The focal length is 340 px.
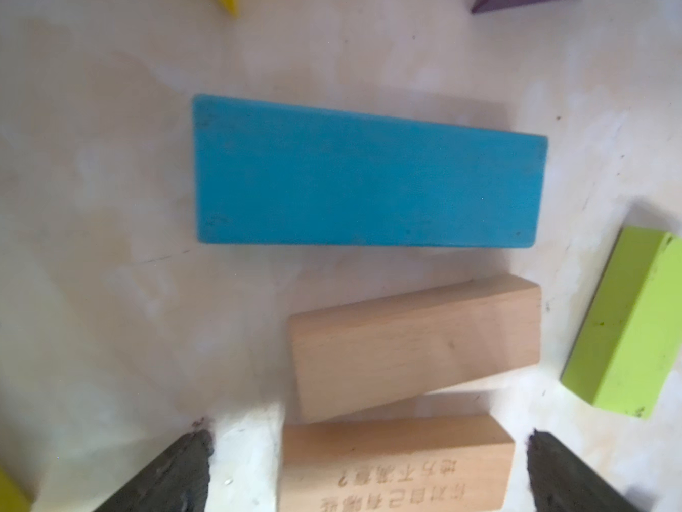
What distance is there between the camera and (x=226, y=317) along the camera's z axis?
0.094 meters

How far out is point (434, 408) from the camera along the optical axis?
113 mm

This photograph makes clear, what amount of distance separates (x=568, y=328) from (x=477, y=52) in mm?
94

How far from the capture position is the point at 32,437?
90mm

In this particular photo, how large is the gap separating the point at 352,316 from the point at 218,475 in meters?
0.061

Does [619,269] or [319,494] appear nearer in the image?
[319,494]

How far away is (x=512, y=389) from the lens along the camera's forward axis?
0.119 meters

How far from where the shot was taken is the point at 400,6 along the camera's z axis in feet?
0.291

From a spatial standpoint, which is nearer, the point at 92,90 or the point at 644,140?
the point at 92,90

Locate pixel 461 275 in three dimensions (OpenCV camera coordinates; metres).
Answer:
(0.039, 0.006, 0.107)

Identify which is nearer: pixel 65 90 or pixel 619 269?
pixel 65 90

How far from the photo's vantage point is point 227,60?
84mm

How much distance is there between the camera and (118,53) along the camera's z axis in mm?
79

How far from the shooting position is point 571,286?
0.116 metres

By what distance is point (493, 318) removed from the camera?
0.313 feet

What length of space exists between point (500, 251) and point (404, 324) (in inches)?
1.71

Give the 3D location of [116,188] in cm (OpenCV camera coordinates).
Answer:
(-5.3, -1.5, 8.4)

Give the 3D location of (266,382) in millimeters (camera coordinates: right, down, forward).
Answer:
(-21, 35, 100)

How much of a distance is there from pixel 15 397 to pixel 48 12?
0.083m

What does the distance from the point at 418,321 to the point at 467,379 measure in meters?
0.025

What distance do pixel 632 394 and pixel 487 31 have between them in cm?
12.4
